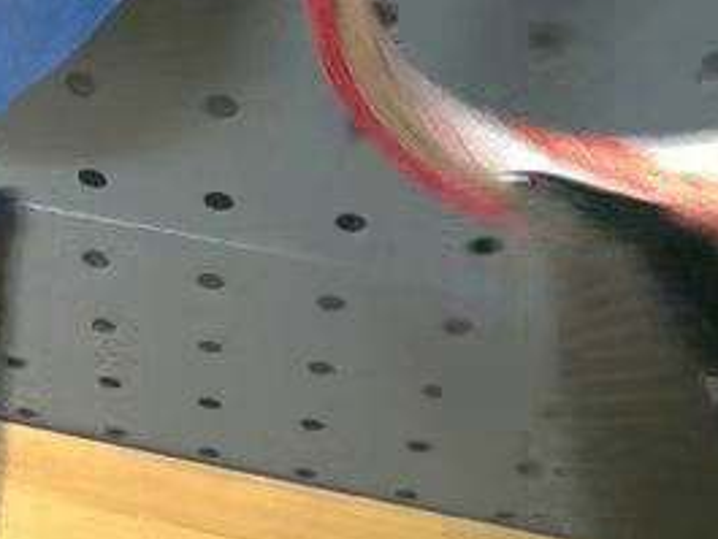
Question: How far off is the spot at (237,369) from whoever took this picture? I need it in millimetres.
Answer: around 249 mm

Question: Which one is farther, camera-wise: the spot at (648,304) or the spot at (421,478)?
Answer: the spot at (421,478)

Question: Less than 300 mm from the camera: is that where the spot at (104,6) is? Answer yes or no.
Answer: yes

